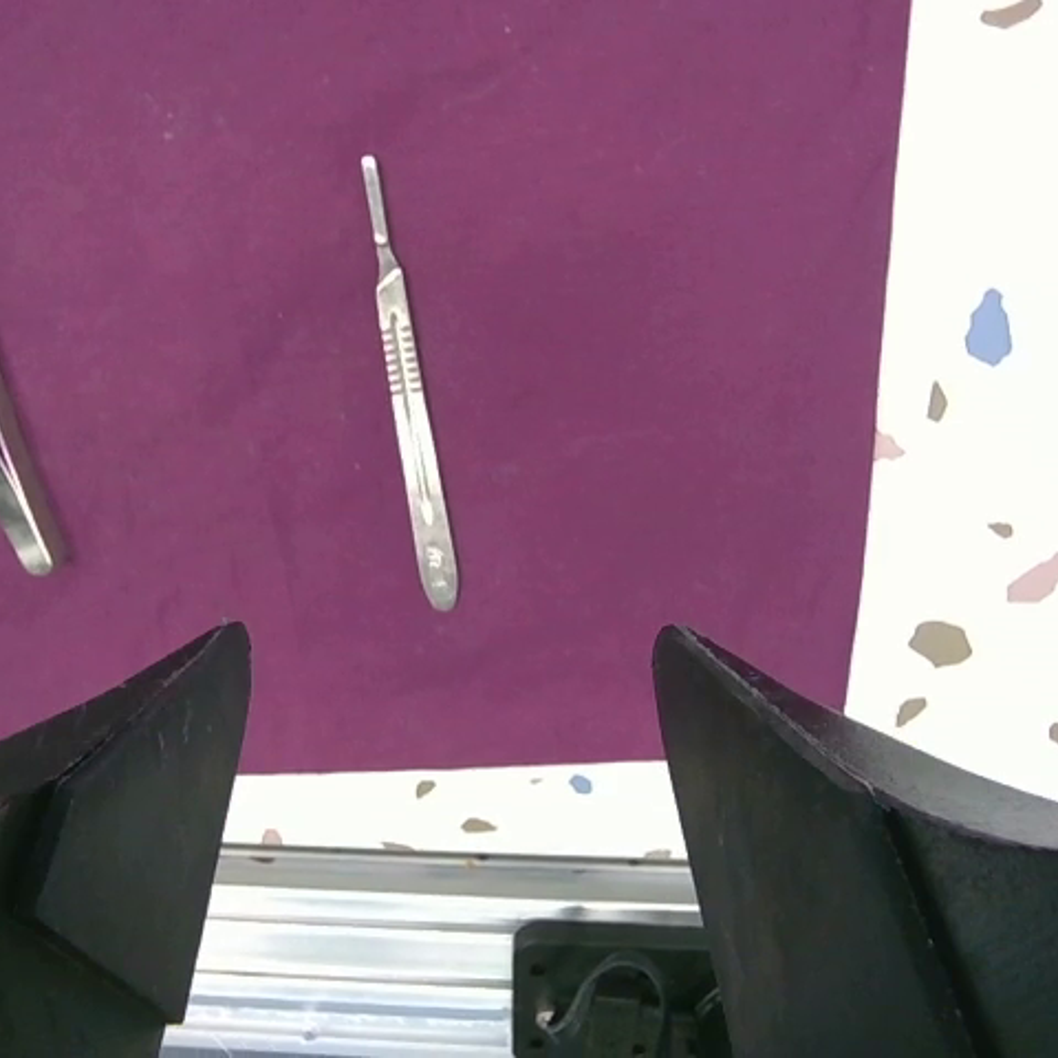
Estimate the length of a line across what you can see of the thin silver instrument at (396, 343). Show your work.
True span ≈ 13.6 cm
Endpoints: (363, 157), (445, 608)
Apparent span = √((445 − 363)² + (608 − 157)²) = 458 px
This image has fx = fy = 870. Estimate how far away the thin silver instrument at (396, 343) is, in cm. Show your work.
Depth = focal length × true span / apparent span = 870 × 13.6 / 458 = 25.8 cm
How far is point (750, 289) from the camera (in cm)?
24.0
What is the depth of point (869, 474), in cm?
25.7
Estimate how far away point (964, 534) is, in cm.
26.4
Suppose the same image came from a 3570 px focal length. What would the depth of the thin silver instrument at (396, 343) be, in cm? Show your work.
Depth = focal length × true span / apparent span = 3570 × 13.6 / 458 = 106.0 cm
